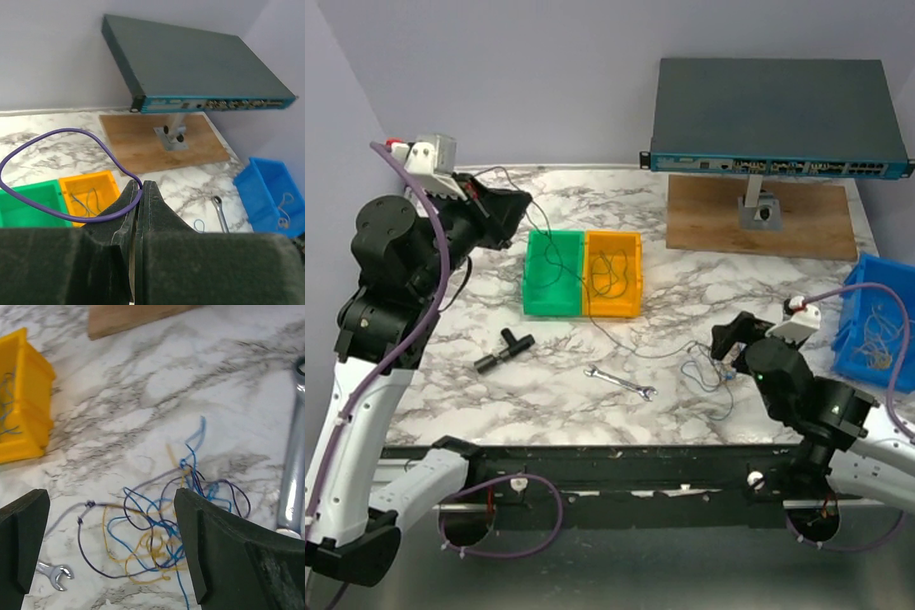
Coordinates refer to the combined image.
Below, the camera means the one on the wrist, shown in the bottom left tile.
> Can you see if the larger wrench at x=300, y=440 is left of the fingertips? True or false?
False
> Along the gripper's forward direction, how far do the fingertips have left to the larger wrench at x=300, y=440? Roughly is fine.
10cm
